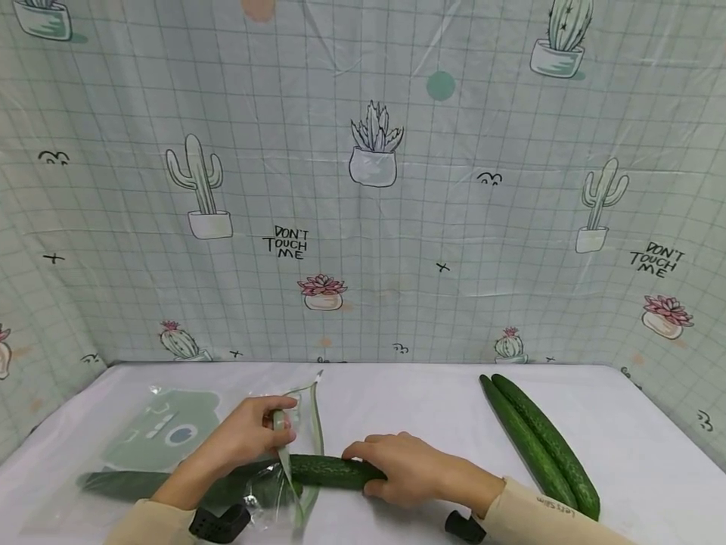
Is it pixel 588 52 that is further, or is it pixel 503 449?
pixel 503 449

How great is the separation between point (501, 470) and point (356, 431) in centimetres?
21.8

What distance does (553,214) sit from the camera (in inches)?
22.17

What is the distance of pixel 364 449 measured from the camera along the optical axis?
0.459 metres

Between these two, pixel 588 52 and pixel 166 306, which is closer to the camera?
pixel 588 52

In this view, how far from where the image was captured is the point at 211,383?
663mm

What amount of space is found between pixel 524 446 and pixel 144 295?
647mm

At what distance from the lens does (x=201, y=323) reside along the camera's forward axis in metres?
0.662

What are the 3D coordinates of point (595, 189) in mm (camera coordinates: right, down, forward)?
(358, -142, 553)

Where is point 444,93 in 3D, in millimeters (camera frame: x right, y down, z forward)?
(108, -263, 486)

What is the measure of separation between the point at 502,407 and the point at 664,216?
1.392 ft

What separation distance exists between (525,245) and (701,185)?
0.258m

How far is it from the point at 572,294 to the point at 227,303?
60.6 centimetres

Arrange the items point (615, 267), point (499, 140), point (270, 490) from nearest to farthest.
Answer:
1. point (270, 490)
2. point (499, 140)
3. point (615, 267)

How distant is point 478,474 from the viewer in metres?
0.405

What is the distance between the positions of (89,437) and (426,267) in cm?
56.6

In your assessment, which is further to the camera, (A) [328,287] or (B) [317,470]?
(A) [328,287]

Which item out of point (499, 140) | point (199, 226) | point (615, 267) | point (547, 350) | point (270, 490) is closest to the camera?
point (270, 490)

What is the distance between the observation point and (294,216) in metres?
0.565

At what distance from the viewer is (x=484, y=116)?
496 mm

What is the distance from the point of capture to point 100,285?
0.613m

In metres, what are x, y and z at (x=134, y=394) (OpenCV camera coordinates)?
(-0.375, 0.223, 0.623)

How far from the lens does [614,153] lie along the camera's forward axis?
1.741ft
